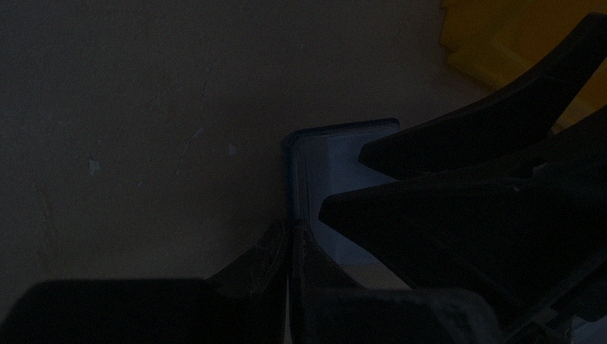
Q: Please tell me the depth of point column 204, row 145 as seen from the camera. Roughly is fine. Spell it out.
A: one hundred seventy-nine millimetres
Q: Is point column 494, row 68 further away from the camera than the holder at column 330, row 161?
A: yes
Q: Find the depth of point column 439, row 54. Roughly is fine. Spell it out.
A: two hundred sixty millimetres
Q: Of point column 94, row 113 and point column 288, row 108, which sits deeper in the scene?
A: point column 288, row 108
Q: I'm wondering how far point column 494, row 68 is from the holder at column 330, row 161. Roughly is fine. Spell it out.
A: one hundred fifty-eight millimetres
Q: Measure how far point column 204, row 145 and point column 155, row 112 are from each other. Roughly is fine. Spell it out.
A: thirty-one millimetres
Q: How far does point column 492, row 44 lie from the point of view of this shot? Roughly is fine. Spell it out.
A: two hundred twenty-two millimetres
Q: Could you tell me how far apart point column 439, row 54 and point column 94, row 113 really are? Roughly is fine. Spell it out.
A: two hundred fifty-four millimetres
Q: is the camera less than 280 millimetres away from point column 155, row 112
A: yes
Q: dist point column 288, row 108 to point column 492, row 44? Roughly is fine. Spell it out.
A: one hundred fifty-eight millimetres
